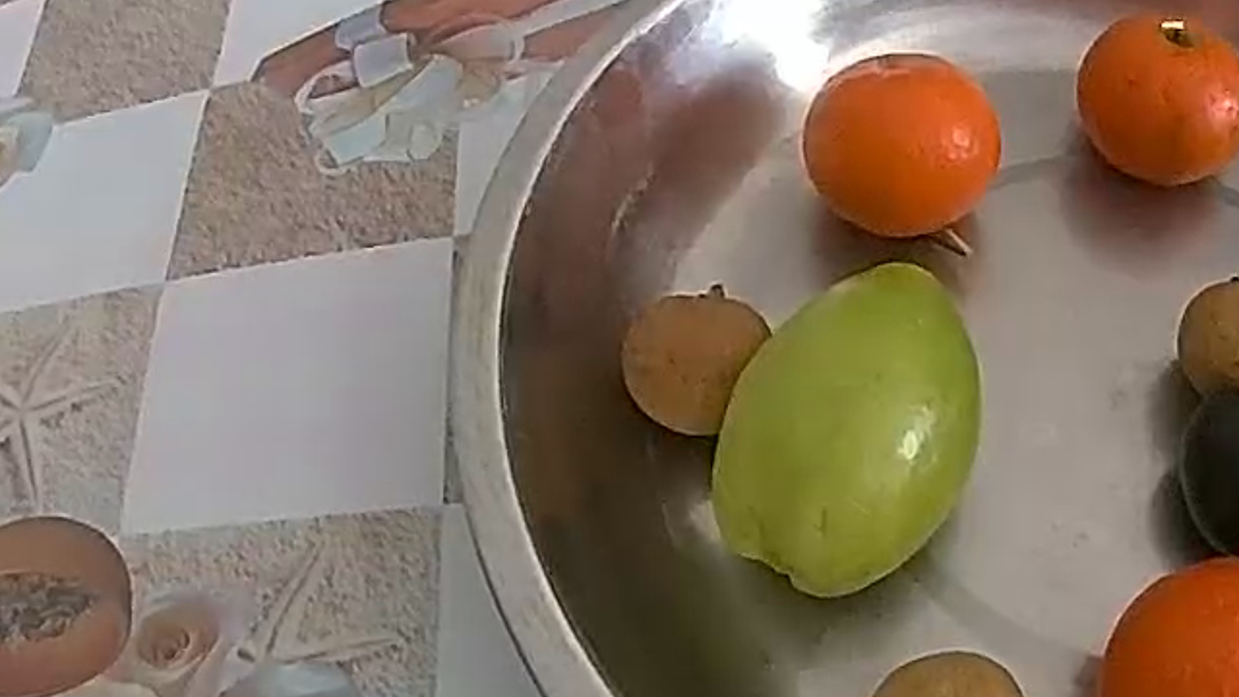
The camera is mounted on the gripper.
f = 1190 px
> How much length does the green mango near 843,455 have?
52 millimetres
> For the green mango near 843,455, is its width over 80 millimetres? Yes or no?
no
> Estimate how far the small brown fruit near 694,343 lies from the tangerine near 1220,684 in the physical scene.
99 millimetres
